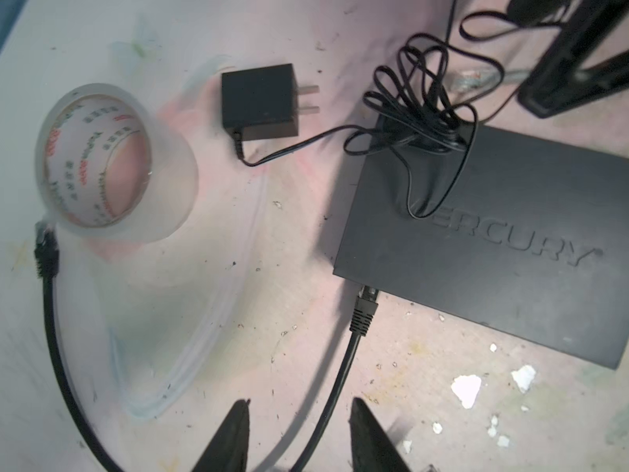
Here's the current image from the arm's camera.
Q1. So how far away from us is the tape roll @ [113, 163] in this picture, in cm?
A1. 21.1cm.

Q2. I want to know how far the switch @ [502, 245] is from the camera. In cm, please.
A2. It's about 15.8cm away.

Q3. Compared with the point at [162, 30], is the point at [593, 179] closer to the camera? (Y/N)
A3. Y

